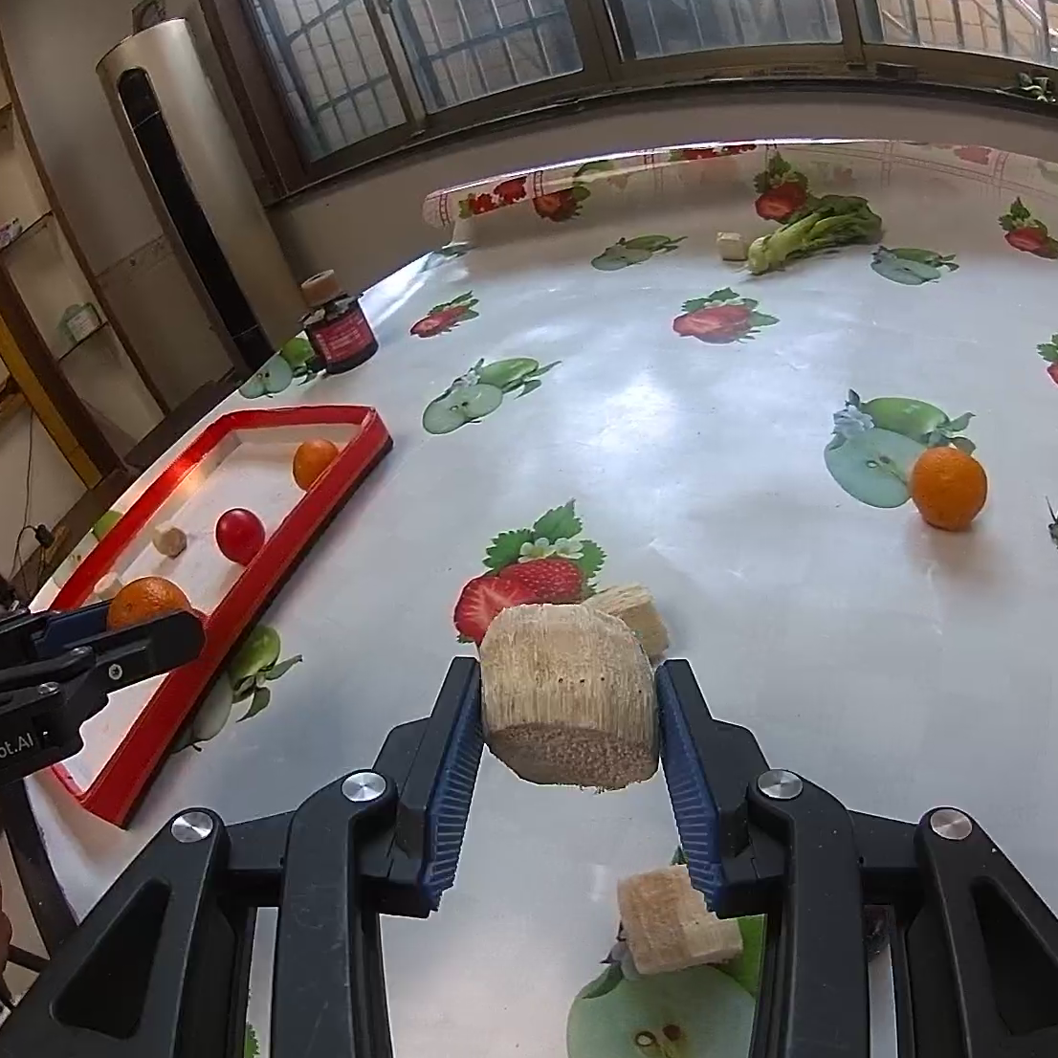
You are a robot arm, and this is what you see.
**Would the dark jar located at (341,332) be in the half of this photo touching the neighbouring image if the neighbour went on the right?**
No.

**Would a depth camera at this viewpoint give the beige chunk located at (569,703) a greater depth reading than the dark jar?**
No.

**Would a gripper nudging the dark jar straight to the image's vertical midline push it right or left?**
Right.

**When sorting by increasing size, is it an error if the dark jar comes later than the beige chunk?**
No.

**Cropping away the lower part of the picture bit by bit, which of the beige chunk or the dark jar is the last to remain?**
The dark jar.

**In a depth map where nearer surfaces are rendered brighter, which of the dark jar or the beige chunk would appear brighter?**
The beige chunk.

